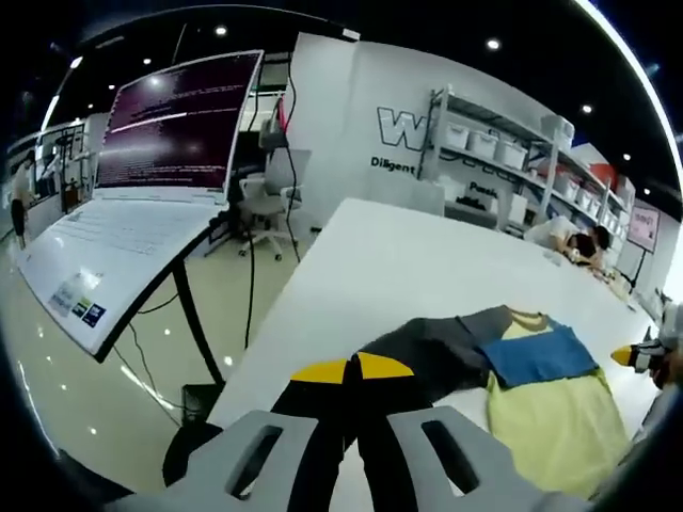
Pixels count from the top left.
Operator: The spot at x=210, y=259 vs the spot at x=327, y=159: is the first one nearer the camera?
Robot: Yes.
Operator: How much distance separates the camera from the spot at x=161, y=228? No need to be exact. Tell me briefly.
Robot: 0.2m or so.
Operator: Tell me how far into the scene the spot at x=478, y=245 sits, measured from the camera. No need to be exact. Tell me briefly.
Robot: Estimated at 0.7m.
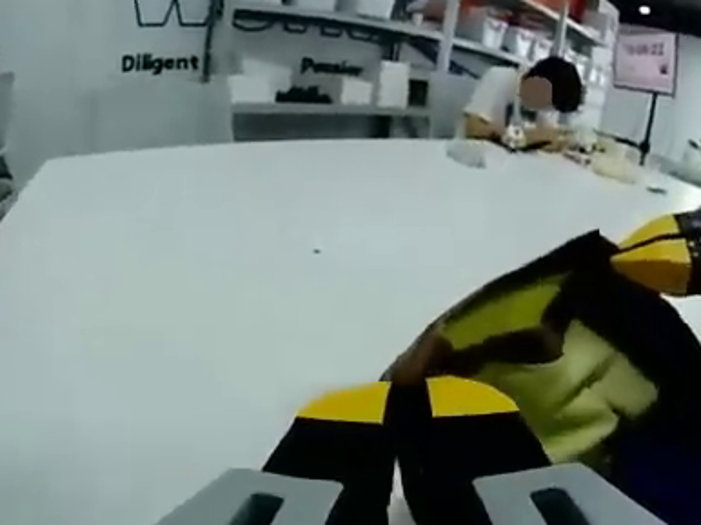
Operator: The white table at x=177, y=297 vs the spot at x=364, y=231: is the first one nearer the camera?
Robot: Yes.
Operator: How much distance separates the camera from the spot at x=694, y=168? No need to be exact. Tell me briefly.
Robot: 2.2m or so.
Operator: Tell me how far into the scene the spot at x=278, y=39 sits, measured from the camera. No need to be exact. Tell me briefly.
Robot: Estimated at 2.3m.
